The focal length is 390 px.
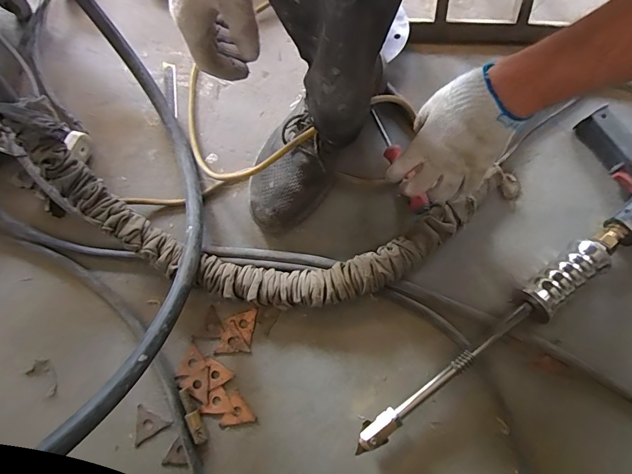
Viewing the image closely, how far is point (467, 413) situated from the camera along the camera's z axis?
0.44m

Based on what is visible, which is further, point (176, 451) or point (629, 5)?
point (176, 451)

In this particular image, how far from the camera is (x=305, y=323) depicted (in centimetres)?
47.1

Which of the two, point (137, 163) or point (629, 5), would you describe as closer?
point (629, 5)

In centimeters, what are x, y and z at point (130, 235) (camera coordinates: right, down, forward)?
(-20.9, -0.2, 44.2)

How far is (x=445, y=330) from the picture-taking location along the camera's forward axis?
18.01 inches

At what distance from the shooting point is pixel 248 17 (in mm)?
331

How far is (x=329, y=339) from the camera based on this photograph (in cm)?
46.7

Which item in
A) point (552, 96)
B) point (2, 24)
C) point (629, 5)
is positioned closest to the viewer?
point (629, 5)

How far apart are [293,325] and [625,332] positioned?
38.7 centimetres

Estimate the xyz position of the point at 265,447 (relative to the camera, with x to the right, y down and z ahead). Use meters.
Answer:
(-0.056, 0.234, 0.436)

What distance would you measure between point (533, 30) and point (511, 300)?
0.38 metres

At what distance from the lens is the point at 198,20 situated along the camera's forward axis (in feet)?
1.06

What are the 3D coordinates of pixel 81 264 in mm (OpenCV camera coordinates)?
(-293, 34, 489)

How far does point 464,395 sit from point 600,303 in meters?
0.20

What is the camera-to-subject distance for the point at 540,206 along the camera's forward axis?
504 mm

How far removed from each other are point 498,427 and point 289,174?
14.55 inches

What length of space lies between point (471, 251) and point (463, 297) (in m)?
0.06

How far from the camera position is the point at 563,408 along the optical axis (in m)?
0.43

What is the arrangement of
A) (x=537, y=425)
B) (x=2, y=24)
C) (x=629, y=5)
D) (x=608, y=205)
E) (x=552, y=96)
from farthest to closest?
(x=2, y=24)
(x=608, y=205)
(x=537, y=425)
(x=552, y=96)
(x=629, y=5)

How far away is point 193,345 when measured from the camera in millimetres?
464

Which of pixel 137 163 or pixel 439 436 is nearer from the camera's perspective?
pixel 439 436

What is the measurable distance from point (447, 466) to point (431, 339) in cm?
13.4
